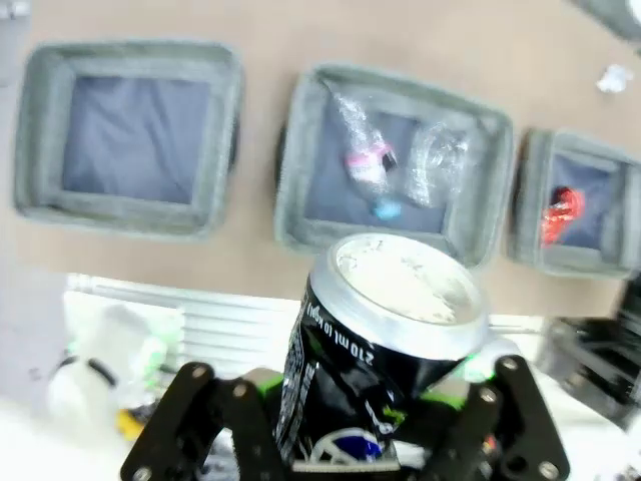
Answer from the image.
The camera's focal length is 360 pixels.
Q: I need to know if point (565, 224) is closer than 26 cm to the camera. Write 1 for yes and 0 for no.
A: 0
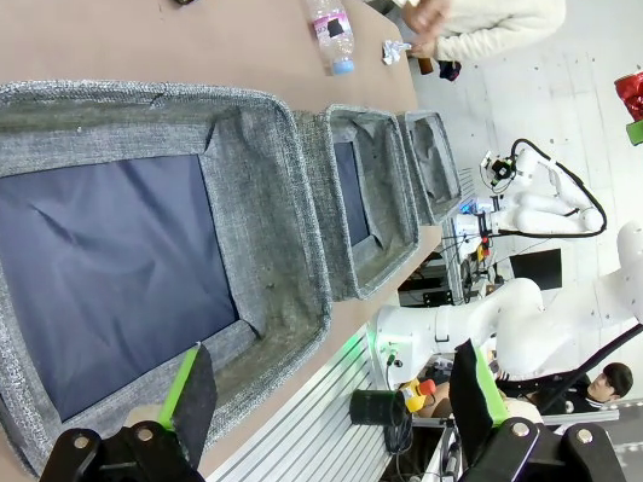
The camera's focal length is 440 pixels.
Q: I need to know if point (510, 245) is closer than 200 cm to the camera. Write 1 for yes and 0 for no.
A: 0
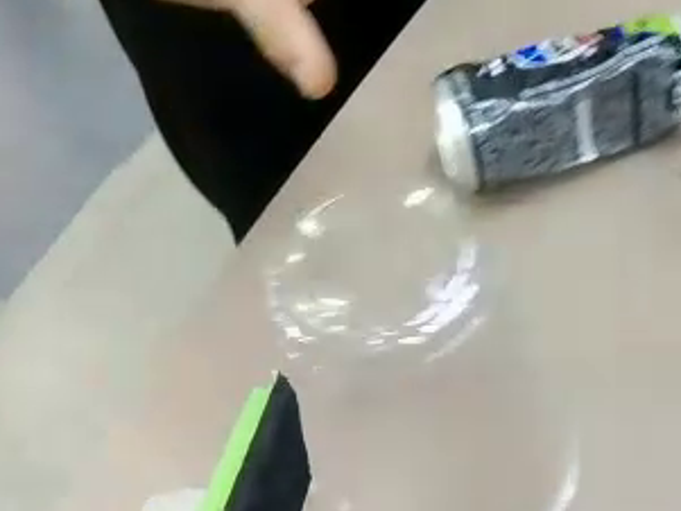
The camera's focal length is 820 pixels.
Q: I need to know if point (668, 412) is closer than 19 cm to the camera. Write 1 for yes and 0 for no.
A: 0
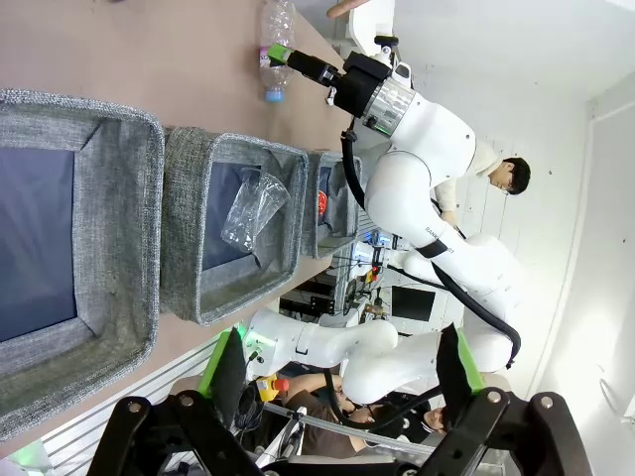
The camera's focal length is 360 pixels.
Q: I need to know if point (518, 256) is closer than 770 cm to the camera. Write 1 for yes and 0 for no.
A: 1
